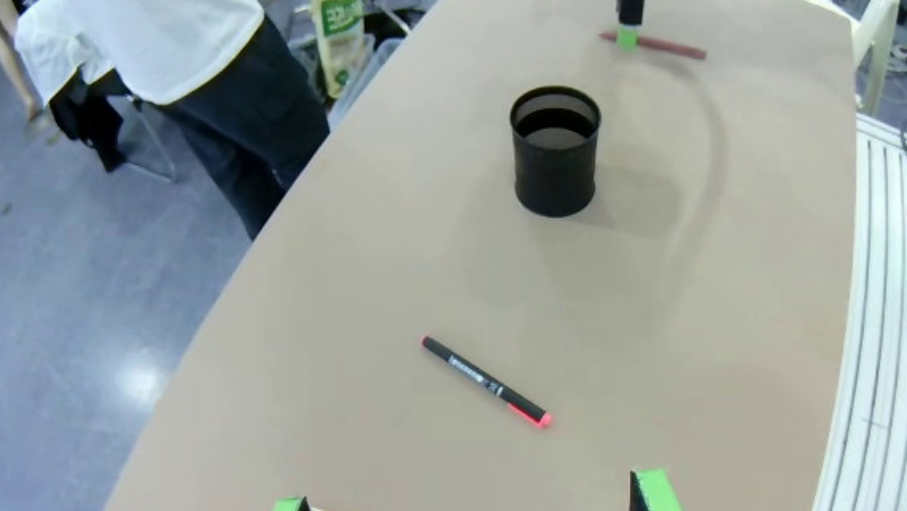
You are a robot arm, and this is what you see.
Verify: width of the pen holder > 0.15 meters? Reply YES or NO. NO
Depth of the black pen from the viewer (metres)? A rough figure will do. 0.48
